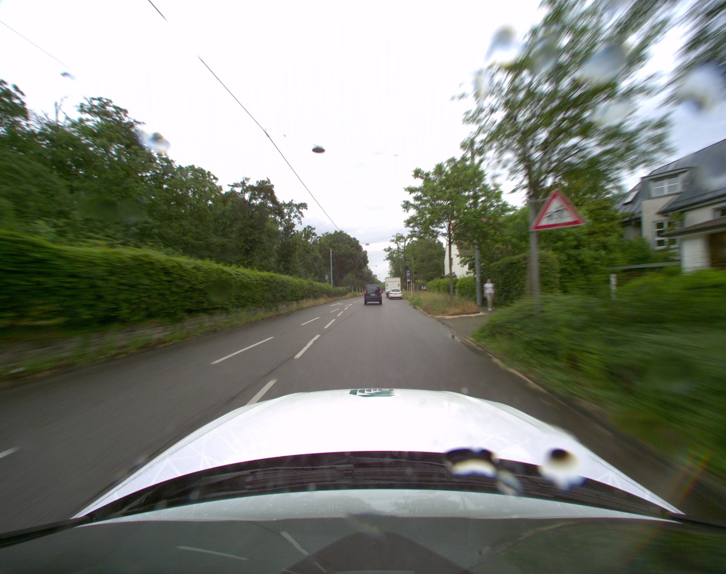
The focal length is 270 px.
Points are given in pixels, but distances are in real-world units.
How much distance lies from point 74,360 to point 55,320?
1.65 metres

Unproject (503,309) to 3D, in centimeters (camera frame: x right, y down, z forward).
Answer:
(342, 59, 685)

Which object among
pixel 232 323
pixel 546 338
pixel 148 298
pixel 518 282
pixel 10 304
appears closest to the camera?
pixel 546 338

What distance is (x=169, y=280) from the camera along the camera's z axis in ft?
28.4

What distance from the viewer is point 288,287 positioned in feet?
64.0

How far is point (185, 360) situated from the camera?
5.96 metres

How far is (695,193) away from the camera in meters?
15.3

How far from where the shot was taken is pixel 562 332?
422 cm

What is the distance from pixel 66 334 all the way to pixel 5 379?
148 centimetres

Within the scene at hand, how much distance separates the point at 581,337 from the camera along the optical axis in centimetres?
383

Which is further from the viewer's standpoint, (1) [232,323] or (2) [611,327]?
(1) [232,323]

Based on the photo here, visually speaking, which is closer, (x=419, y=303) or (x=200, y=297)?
(x=200, y=297)

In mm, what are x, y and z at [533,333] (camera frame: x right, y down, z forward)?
(3117, 898, 5116)

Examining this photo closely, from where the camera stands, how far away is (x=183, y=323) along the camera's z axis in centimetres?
969

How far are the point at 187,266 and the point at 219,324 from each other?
295 centimetres

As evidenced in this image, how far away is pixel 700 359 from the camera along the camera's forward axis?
2584 mm

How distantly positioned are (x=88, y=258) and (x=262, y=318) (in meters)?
8.99

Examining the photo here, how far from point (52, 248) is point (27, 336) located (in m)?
1.83

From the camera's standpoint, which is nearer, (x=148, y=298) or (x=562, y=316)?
(x=562, y=316)

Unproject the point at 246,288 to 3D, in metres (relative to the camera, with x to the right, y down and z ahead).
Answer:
(-6.11, 0.15, 13.59)

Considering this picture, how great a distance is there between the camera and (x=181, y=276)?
9.05 metres

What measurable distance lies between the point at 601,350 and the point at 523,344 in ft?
5.49

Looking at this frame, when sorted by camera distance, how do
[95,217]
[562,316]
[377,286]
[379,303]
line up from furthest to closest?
[379,303] > [377,286] > [95,217] > [562,316]
